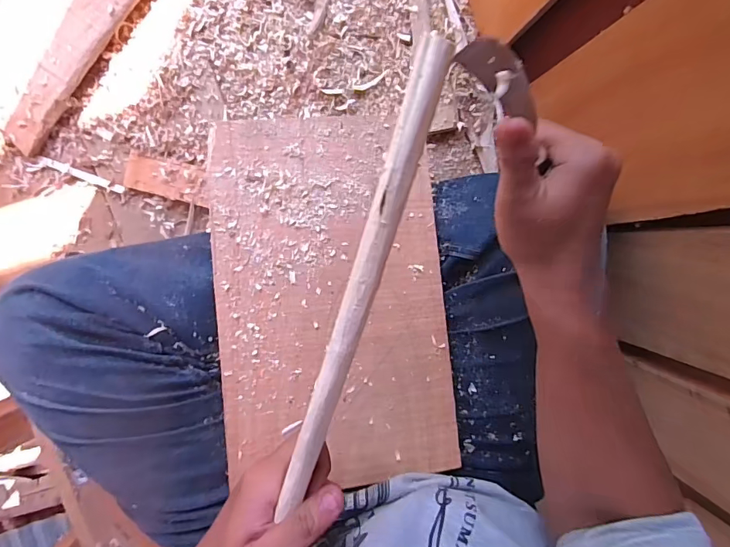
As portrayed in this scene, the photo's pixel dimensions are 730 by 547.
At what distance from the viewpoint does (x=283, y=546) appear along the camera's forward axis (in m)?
0.240

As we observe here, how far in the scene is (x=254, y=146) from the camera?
0.389m

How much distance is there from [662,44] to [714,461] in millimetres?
369

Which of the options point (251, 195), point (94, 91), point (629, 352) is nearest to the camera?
point (251, 195)

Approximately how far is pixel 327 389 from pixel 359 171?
9.49 inches

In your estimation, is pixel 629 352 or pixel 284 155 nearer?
pixel 284 155

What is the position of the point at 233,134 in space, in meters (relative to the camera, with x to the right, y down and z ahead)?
(-0.114, -0.120, 0.386)

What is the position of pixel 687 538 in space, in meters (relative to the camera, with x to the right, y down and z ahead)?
(0.204, 0.168, 0.282)

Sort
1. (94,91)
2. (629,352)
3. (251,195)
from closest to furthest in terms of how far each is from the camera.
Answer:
(251,195), (629,352), (94,91)

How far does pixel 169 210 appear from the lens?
1.843 ft

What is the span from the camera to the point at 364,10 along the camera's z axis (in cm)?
54.7

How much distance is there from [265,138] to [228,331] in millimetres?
170

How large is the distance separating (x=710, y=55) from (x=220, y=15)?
50.6 centimetres

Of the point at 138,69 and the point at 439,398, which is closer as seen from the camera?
the point at 439,398

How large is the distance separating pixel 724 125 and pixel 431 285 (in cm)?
23.9

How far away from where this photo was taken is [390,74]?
1.831 ft

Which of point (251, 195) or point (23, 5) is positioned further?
point (23, 5)

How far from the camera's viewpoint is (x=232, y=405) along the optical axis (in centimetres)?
37.1

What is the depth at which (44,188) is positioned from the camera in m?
0.544

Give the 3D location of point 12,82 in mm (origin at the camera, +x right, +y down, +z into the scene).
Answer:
(-406, -221, 513)

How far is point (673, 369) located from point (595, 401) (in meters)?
0.209

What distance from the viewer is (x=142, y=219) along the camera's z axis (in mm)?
559

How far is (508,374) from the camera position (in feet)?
1.354
